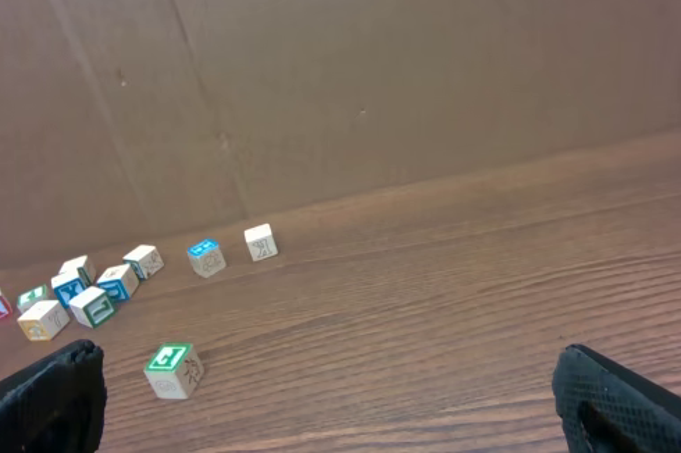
Prompt: How far forward until the jaws are level with the stray cube at [206, 256]? Roughly is fine. Reply in plain English.
Response: Moving straight along its axis, the tool tip reaches the level of the stray cube at [206, 256] after 0.37 m.

Prompt: Teleop check — nudging the hand 0.09 m forward, would it still be short of the J-marked cube at [174, 370]? (Y/N)
Response: Y

Prompt: What distance lies between the white cube at [257, 235] and the tips of the gripper? Roughly is fine. Reply in plain English.
Response: The white cube at [257, 235] lies roughly 0.43 m from the fingertips.

